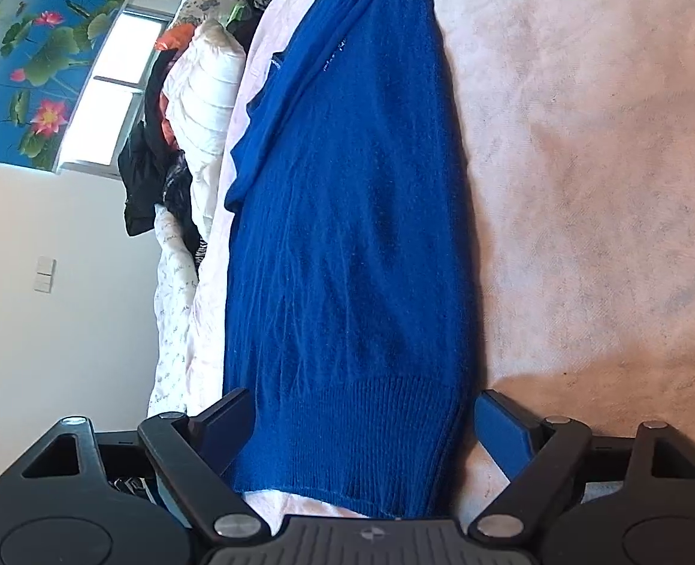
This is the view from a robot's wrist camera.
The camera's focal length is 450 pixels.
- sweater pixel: <351, 225>
